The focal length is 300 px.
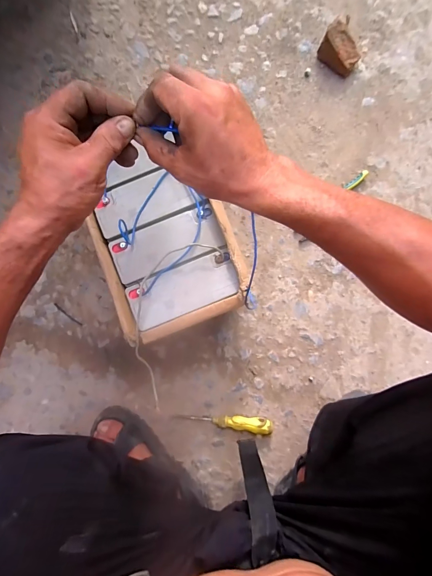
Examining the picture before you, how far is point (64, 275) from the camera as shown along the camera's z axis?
662 millimetres

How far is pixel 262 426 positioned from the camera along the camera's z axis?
1.976 ft

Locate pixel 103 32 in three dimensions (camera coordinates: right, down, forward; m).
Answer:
(-0.256, -0.582, 0.690)

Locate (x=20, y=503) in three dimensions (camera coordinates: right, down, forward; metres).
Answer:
(-0.159, 0.175, 0.246)

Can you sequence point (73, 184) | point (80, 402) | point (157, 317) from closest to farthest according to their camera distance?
point (73, 184) < point (157, 317) < point (80, 402)

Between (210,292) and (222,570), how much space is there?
0.339 m

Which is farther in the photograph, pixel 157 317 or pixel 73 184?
pixel 157 317

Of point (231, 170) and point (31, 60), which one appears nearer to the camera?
point (231, 170)

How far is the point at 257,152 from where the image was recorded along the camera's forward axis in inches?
10.02

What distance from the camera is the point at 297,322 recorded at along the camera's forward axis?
641mm

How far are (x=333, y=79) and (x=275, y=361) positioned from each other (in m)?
0.628

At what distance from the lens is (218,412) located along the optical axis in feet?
2.064

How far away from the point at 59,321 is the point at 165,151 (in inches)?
20.76

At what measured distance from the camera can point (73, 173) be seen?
0.791 ft

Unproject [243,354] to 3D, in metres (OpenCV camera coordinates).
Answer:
(0.058, 0.141, 0.641)

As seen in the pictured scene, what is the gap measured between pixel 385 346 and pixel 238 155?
56.3cm

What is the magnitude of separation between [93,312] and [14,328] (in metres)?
0.178

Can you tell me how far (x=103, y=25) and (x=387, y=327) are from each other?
3.021ft

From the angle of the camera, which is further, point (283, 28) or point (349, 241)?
point (283, 28)

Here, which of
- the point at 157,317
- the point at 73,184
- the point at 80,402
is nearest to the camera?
the point at 73,184

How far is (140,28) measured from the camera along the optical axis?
27.05 inches

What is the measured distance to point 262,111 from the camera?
66.8 centimetres

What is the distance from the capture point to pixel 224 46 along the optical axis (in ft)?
2.237
